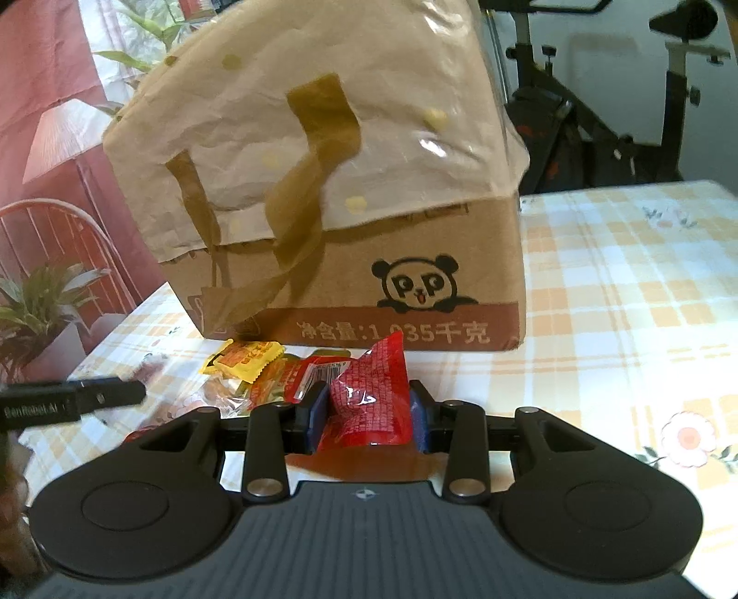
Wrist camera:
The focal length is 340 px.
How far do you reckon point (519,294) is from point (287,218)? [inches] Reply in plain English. That's roughly 4.5 inches.
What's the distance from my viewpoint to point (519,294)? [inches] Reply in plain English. Depth: 6.2 inches.
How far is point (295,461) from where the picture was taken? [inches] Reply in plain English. Approximately 6.5 inches.
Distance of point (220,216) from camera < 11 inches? Yep.
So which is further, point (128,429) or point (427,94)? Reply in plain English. Farther: point (128,429)
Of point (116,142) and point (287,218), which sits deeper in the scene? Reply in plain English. Probably point (116,142).
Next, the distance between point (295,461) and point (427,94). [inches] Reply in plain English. The distance is about 7.2 inches.
